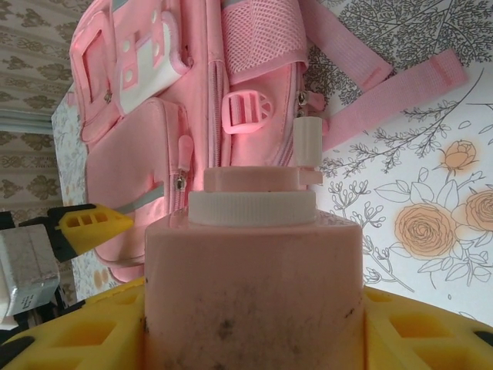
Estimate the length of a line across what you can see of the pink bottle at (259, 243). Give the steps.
Actual span ≈ 5.2 cm
Edge pixels: (146, 243), (361, 243)
Span in pixels = 361 − 146 = 215 px
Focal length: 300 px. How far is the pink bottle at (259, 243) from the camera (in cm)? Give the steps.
Distance from the camera = focal length × actual span ÷ span in pixels = 300 × 5.2 ÷ 215 = 7.3 cm
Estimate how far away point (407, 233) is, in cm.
22.2
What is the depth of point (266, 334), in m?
0.069
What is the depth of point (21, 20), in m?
0.521
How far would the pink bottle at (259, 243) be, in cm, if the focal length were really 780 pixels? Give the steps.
Distance from the camera = focal length × actual span ÷ span in pixels = 780 × 5.2 ÷ 215 = 18.9 cm
